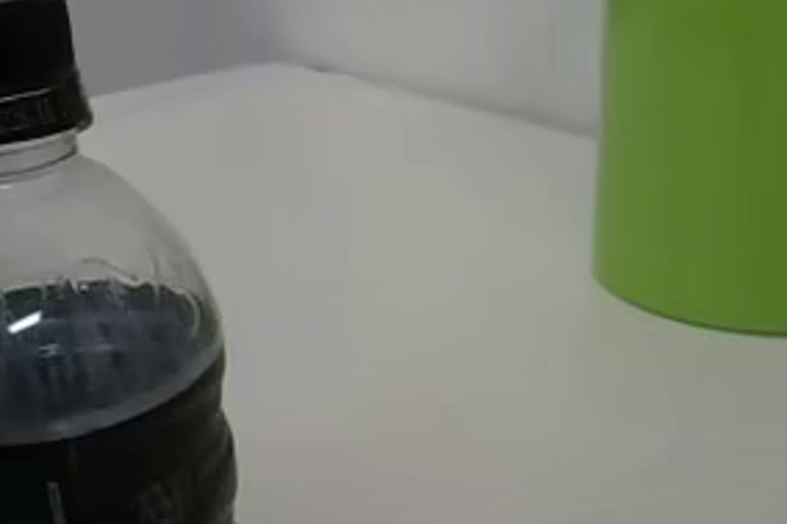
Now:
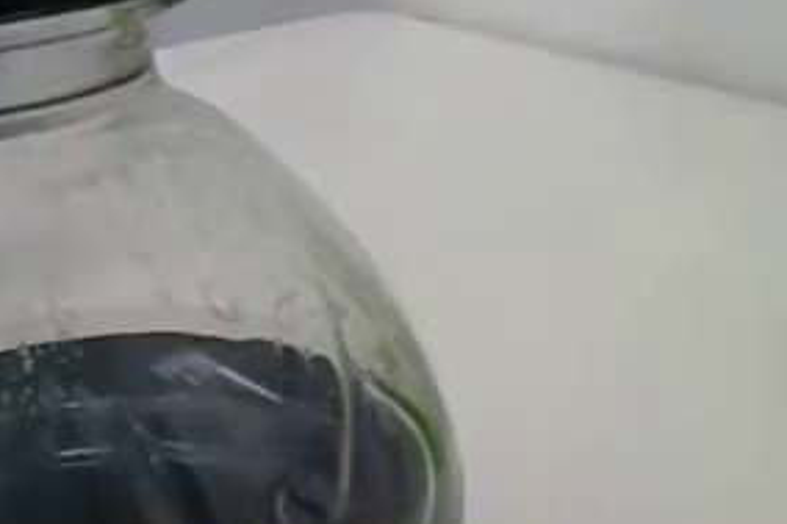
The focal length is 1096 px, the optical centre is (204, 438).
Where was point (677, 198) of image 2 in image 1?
[503, 210]
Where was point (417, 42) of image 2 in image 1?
[309, 91]
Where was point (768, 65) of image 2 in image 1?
[587, 102]
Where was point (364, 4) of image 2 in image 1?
[266, 58]
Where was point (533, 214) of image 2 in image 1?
[389, 227]
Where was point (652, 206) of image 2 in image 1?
[482, 217]
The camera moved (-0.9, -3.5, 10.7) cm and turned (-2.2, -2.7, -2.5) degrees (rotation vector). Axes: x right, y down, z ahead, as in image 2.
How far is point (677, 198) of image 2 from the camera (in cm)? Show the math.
In image 1: (503, 210)
Lens distortion: small
Without the rotation = (503, 210) rotated by (2.2, 2.7, 2.5) degrees = (573, 177)
Disparity in x = 573 - 677 = -104 px
Pixels from centre = 573 - 204 = 369 px
Depth = (focal length · move right - pixels from centre · move ahead) / disparity = (1096 · (-0.9) - 369 · 10.7) / (-104) = (-986.4 - 3948.3) / (-104) = -4934.7 / (-104) = 47.4 cm
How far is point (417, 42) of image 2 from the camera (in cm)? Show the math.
In image 1: (309, 91)
Lens distortion: small
Without the rotation = (309, 91) rotated by (2.2, 2.7, 2.5) degrees = (379, 48)
Disparity in x = 379 - 417 = -38 px
Pixels from centre = 379 - 204 = 175 px
Depth = (focal length · move right - pixels from centre · move ahead) / disparity = (1096 · (-0.9) - 175 · 10.7) / (-38) = (-986.4 - 1872.5) / (-38) = -2858.9 / (-38) = 75.2 cm
